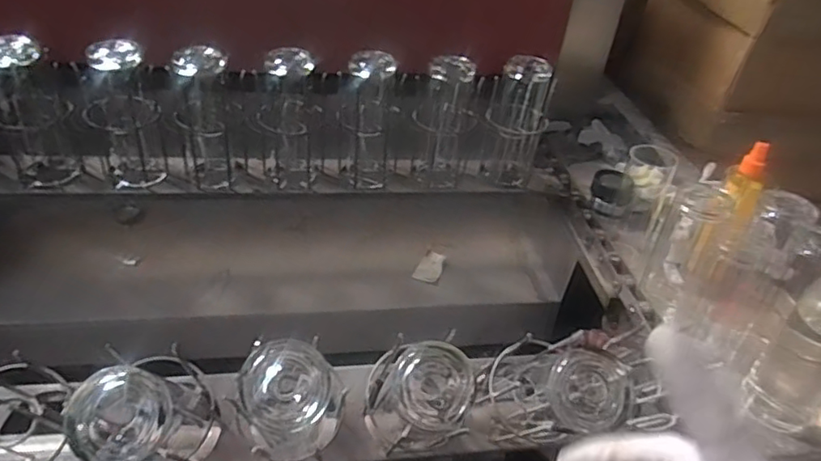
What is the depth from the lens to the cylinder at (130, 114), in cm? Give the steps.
Edge pixels: (100, 40), (142, 189)
Real size across the line of sight ≈ 21.5 cm
Size in the image = √((142 − 100)² + (189 − 40)²) = 155 px
Focal length ≈ 580 px
Distance = focal length × real size ÷ size in the image = 580 × 21.5 ÷ 155 = 80.5 cm
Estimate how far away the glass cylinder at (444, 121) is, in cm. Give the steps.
Edge pixels: (449, 55), (432, 188)
Real size across the line of sight ≈ 20.6 cm
Size in the image = √((449 − 432)² + (188 − 55)²) = 134 px
Distance = focal length × real size ÷ size in the image = 580 × 20.6 ÷ 134 = 89.2 cm
